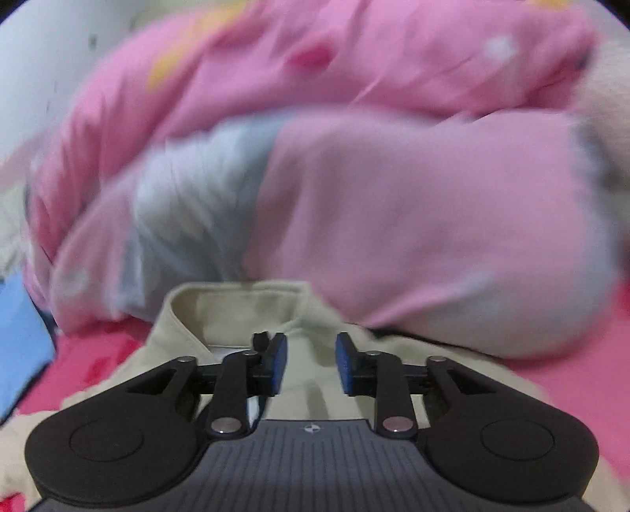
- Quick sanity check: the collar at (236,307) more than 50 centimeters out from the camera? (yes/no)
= No
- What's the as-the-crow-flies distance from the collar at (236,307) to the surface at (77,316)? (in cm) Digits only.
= 36.0
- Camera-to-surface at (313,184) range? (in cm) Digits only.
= 18.8
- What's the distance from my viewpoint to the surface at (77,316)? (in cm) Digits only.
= 36.2
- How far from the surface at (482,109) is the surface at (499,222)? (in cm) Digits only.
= 16.2
